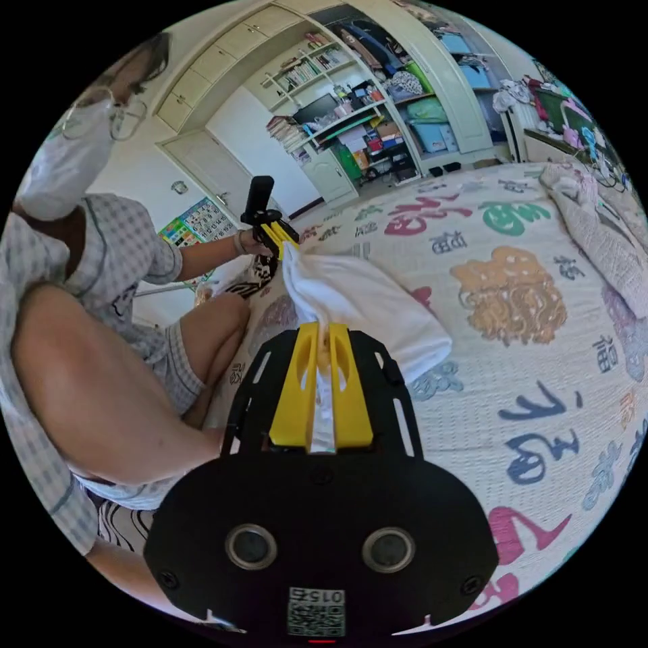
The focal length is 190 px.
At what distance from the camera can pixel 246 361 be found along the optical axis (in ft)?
1.40

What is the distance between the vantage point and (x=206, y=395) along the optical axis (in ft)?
1.50

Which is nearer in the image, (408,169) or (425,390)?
(425,390)

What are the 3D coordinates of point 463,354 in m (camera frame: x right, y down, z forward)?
(0.157, 0.028, 0.177)

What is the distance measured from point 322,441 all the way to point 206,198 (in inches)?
91.14

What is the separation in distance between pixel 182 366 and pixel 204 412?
0.506 feet

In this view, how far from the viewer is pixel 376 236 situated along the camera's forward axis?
0.39m

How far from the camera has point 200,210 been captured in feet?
4.77

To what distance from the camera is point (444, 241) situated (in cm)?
27.7

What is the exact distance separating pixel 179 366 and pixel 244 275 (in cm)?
34.3

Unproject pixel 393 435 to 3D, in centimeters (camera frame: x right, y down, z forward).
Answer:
(2.5, 3.8, 5.8)

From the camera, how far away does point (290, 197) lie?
227.8cm

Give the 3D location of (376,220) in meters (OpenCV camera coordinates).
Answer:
(0.141, -0.277, 0.434)

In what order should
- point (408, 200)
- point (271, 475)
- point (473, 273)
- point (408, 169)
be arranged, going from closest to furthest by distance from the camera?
point (271, 475) → point (473, 273) → point (408, 200) → point (408, 169)

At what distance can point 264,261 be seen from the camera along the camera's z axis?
58.8 centimetres

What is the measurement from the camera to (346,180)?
1.55 m

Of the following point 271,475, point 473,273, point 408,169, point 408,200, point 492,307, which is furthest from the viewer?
point 408,169

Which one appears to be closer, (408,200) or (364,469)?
(364,469)

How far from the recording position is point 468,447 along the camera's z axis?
0.410 feet

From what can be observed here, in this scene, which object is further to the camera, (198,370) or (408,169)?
(408,169)

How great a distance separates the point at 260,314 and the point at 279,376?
0.44m

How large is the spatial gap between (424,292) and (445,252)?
0.10 metres

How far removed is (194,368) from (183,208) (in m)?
1.82
